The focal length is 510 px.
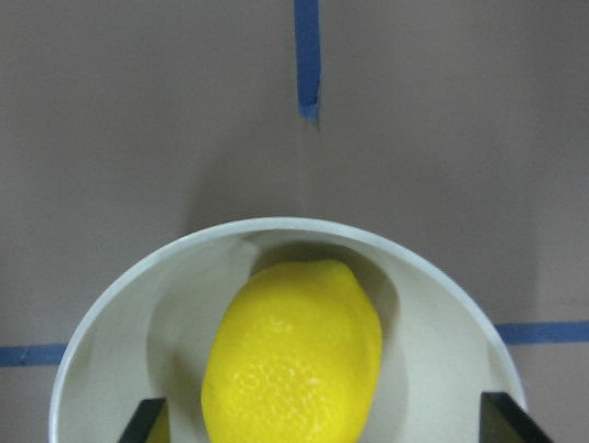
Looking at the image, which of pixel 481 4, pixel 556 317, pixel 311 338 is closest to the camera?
pixel 311 338

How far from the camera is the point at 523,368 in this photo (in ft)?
0.735

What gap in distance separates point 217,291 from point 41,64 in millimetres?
119

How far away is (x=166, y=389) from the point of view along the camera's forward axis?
0.677 feet

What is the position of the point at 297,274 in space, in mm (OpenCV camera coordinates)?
(1, 19, 178)

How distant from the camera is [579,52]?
200 mm

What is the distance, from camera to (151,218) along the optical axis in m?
0.219

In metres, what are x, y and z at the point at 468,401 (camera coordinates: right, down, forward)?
(0.067, 0.069, 0.198)

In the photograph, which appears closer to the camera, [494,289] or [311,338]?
[311,338]

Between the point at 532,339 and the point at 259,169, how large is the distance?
0.138 m

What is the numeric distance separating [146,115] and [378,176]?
99mm

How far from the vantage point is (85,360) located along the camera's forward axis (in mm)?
164

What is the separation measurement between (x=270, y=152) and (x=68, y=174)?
87 millimetres

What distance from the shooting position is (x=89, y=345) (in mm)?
161

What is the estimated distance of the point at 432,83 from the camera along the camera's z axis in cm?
20.5

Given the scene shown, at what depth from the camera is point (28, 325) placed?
0.230 m

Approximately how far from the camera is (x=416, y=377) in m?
0.216

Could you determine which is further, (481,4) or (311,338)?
(481,4)

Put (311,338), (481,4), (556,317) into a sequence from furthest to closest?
(556,317) > (481,4) > (311,338)

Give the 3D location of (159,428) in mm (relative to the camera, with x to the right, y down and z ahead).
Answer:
(-36, 55, 134)

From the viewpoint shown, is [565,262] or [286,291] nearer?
[286,291]

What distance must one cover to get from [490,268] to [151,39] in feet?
0.554

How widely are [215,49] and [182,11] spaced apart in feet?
0.064
